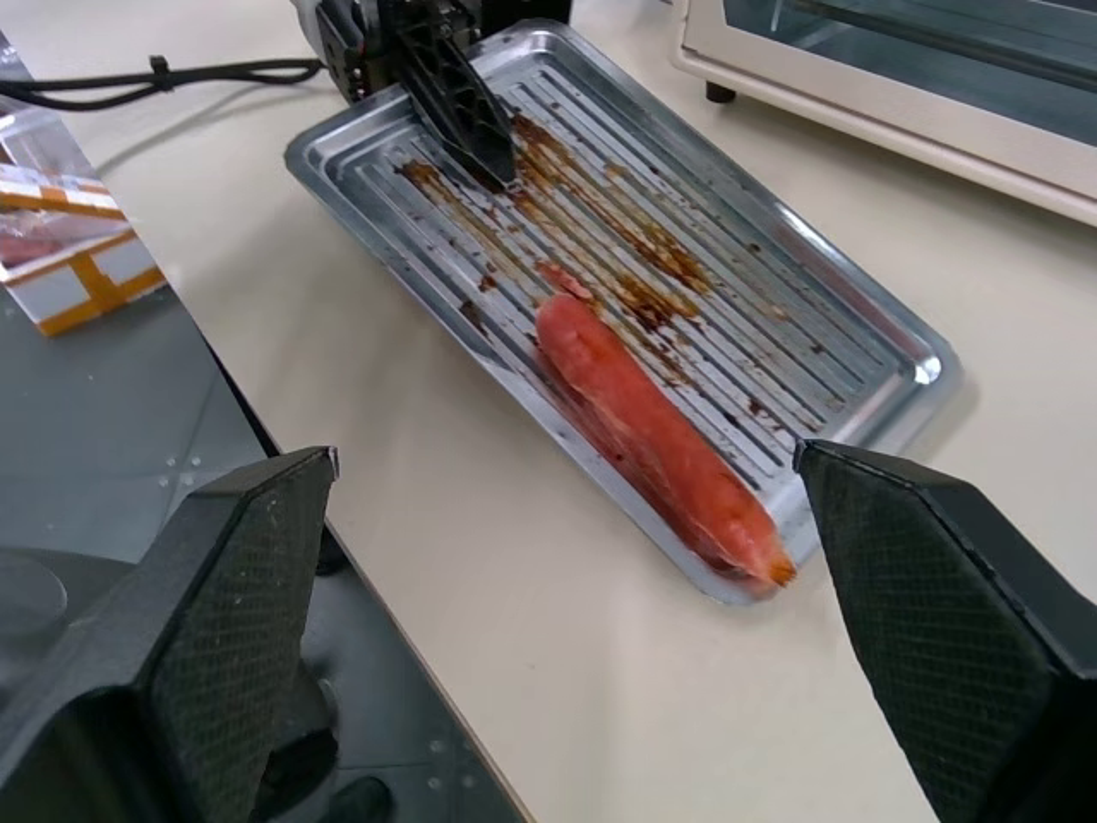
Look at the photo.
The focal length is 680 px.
Q1. Would turning the camera left reduce the error in centring the tray located at (767, 335)?
A1. no

Q2. Compared with the spot now at the image centre, does the tray located at (767, 335) slip out of the picture earlier or later when the camera turns left?
A2. earlier

